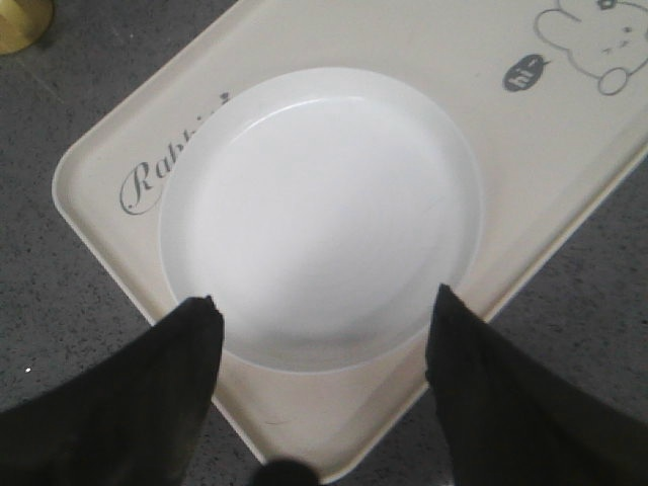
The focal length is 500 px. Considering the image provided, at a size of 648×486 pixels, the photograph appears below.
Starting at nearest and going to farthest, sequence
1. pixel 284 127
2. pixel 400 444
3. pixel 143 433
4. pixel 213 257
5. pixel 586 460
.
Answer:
pixel 586 460
pixel 143 433
pixel 400 444
pixel 213 257
pixel 284 127

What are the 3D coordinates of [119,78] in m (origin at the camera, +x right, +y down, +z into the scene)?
(-0.149, -0.104, 0.364)

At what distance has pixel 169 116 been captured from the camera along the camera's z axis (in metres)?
0.341

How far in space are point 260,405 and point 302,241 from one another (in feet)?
0.303

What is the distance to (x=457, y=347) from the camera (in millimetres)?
104

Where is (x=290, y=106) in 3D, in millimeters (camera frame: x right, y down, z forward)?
(-22, -73, 321)

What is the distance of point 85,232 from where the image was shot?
310 millimetres

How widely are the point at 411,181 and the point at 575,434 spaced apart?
0.767ft

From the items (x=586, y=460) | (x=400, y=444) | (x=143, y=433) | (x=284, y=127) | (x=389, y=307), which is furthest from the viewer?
(x=284, y=127)

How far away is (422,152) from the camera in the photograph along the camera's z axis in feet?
0.982

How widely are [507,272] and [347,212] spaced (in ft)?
0.311

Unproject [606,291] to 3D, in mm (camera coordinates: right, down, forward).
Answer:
(146, 37, 260)

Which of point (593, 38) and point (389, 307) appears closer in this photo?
point (389, 307)

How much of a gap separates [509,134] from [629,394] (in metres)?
0.152

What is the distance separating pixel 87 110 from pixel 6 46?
0.306ft

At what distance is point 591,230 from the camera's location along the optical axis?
0.272 metres

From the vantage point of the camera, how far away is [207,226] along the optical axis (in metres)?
0.303

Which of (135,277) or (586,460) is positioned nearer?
(586,460)

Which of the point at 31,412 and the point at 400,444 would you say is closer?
the point at 31,412

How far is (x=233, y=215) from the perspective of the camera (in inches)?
11.99

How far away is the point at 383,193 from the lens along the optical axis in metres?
0.295

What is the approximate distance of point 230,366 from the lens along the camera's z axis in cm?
27.4

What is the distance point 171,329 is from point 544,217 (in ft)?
0.777
